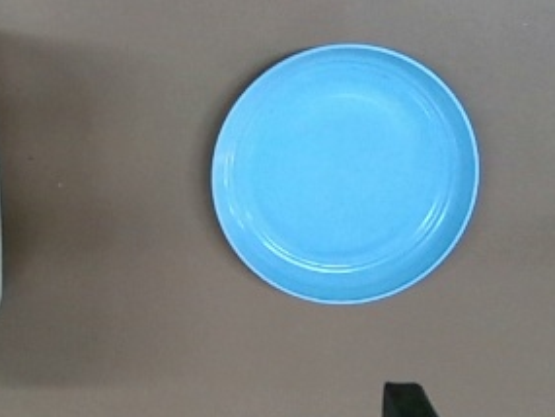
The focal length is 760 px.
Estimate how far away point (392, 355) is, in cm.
60.5
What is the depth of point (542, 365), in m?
0.608
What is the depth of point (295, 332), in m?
0.601
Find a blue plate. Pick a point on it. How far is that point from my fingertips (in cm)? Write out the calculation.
Where the fingertips would meet: pixel (165, 403), depth ≈ 16.4 cm
Blue plate: pixel (347, 152), depth ≈ 57.1 cm
Forward = object depth - fingertip depth = 57.1 - 16.4 = 40.7 cm
Right of the fingertips ≈ 11.2 cm
Down from the fingertips ≈ -3.6 cm
Total distance = √(forward² + right² + down²) = √(40.7² + 11.2² + (-3.6)²) = 42.4 cm
